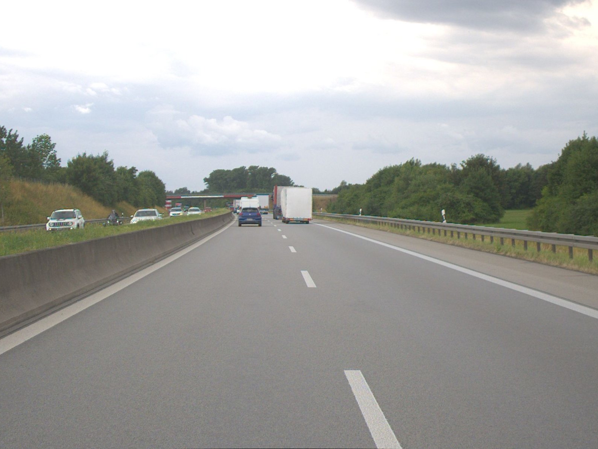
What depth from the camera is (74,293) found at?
19.7 metres

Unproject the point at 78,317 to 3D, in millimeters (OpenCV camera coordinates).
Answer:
(-2955, 1228, 17108)

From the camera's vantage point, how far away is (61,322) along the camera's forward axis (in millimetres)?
16211

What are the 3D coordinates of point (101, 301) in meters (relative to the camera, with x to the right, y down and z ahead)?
(-2.99, 1.16, 19.36)

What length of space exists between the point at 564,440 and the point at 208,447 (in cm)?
228

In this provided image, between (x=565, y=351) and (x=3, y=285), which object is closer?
(x=565, y=351)

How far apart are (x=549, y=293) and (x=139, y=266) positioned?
412 inches

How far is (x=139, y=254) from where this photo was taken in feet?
98.8

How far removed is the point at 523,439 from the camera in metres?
8.18

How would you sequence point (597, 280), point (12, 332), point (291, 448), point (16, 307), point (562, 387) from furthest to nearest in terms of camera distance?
point (597, 280), point (16, 307), point (12, 332), point (562, 387), point (291, 448)

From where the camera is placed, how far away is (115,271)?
2503cm

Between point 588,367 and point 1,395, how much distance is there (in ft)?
17.4

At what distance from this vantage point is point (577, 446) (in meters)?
8.07

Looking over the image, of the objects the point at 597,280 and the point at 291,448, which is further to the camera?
the point at 597,280

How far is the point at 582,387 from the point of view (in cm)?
1063

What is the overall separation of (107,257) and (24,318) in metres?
9.05

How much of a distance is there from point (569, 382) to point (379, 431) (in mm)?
2994

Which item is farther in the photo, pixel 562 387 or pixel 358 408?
pixel 562 387

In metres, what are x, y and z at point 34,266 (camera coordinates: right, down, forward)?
(-3.67, 0.58, 17.77)

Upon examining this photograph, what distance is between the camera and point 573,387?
10.6 m

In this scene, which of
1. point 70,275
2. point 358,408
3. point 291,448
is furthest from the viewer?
point 70,275

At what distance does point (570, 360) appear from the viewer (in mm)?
12397

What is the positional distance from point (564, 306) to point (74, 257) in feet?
26.2
